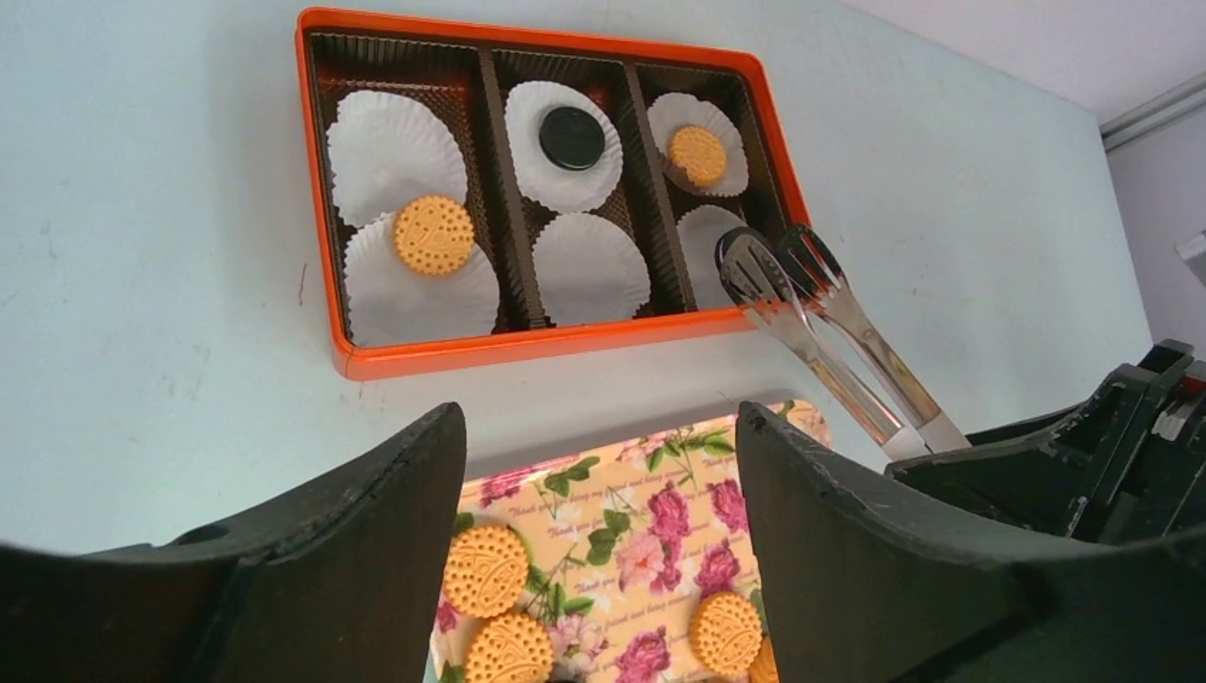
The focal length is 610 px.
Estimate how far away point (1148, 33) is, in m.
0.651
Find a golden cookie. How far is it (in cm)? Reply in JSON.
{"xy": [488, 555], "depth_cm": 33.2}
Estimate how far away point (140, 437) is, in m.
0.297
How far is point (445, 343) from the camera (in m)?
0.311
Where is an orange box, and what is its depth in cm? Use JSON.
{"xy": [663, 67], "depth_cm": 43.4}
